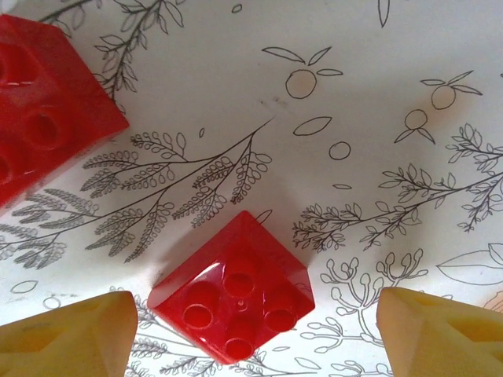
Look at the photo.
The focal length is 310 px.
Q1. If I drag the larger red brick at (43, 103) straight away from the small red brick at (232, 294), which way does it move in the image, right or left?
A1. left

Q2. Suppose I flip the picture like a mirror. Where does the larger red brick at (43, 103) land relative to the small red brick at (232, 294): right or left?
A2. right

